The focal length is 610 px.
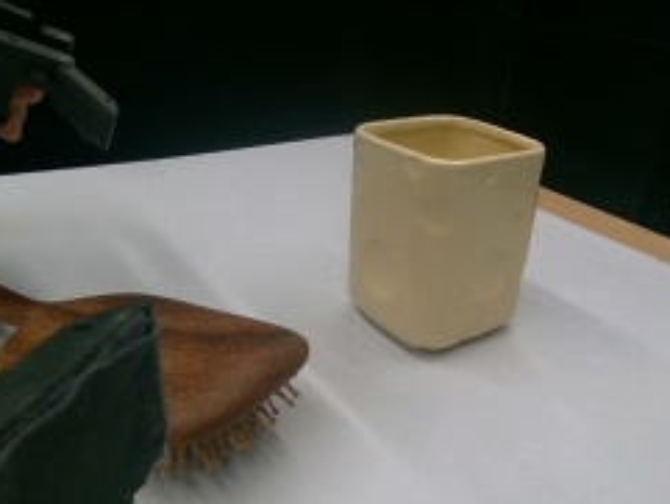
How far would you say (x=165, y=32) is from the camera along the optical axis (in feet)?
3.27

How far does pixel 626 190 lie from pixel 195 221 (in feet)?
4.61

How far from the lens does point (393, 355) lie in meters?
0.33

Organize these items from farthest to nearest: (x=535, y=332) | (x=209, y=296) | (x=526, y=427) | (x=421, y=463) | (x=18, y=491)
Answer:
(x=209, y=296) → (x=535, y=332) → (x=526, y=427) → (x=421, y=463) → (x=18, y=491)

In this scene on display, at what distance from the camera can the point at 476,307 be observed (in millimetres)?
320

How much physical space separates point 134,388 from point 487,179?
0.23m

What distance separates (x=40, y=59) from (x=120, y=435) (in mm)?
285

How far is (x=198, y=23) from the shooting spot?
3.321 ft

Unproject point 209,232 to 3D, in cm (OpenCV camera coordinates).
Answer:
(-9.2, -1.4, 46.7)

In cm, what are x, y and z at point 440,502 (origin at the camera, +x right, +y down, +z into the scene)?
(4.2, 10.1, 23.5)

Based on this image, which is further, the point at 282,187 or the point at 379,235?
the point at 282,187

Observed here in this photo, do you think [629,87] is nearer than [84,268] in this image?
No

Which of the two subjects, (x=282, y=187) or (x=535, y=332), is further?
(x=282, y=187)

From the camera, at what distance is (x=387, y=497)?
0.24m

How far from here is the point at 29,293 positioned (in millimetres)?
379

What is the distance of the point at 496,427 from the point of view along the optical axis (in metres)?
0.28

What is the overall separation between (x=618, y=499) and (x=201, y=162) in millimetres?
491

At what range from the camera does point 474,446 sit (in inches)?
10.33

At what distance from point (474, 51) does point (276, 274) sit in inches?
46.69

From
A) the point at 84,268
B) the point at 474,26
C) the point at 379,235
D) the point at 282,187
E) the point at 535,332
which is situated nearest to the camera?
the point at 379,235

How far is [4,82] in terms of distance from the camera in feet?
1.04

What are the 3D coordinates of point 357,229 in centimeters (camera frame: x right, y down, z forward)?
(1.3, -1.2, 33.8)

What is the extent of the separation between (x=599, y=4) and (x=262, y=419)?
172.2 centimetres
